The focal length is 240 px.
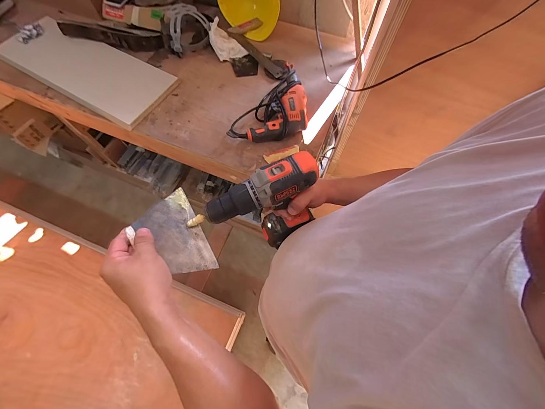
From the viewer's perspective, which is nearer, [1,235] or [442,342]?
[442,342]

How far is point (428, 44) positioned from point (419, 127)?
21.0 centimetres

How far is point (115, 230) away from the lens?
1425 mm

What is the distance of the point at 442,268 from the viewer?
18.4cm

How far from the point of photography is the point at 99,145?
1271mm

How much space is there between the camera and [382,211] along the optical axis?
0.272 m

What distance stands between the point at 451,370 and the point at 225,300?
1333 millimetres

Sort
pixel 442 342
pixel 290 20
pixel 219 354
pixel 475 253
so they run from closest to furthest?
pixel 442 342
pixel 475 253
pixel 219 354
pixel 290 20

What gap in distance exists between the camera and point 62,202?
1485 millimetres

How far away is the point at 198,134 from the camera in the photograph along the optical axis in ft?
2.534

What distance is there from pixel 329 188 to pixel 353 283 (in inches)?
9.08

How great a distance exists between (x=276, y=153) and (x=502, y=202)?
1.997 ft

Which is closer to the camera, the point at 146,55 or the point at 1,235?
the point at 146,55

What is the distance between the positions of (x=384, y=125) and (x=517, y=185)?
494 millimetres

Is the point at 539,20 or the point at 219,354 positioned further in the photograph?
the point at 539,20

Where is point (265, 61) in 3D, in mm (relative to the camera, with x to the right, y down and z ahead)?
(-27, -536, 902)

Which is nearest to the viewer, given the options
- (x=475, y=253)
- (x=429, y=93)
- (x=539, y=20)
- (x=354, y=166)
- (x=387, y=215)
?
(x=475, y=253)

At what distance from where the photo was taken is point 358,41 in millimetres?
919

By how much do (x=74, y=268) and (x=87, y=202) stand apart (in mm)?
802

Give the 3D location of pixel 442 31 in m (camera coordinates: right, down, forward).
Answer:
(0.297, -0.301, 0.419)

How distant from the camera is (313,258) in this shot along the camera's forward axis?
1.067 ft

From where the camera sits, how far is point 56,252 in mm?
1035

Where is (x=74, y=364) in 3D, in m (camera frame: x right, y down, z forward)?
(-0.715, 0.581, 0.870)
